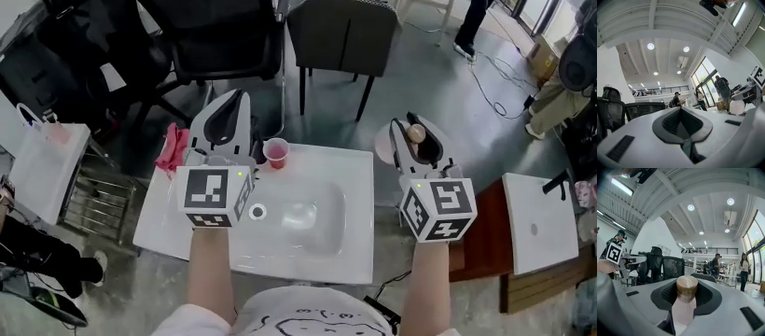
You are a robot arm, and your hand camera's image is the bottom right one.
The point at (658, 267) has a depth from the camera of 100.8 cm.
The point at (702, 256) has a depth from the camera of 553.1 cm.
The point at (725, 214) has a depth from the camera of 250.0 cm.
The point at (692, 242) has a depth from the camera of 662.0 cm.
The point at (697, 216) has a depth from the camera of 432.0 cm.
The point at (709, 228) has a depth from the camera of 517.2 cm.
